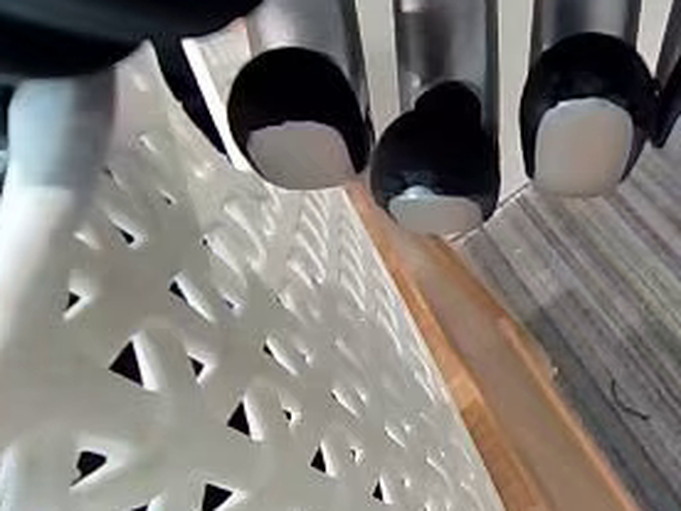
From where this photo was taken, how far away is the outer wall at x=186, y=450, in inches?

4.8 in.

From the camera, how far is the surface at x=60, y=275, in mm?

106 mm.

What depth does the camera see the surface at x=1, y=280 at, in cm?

10.1 cm.

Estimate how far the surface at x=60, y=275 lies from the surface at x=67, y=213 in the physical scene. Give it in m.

0.008 m.

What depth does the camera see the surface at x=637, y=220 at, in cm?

70.9 cm.

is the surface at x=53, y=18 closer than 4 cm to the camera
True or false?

False.

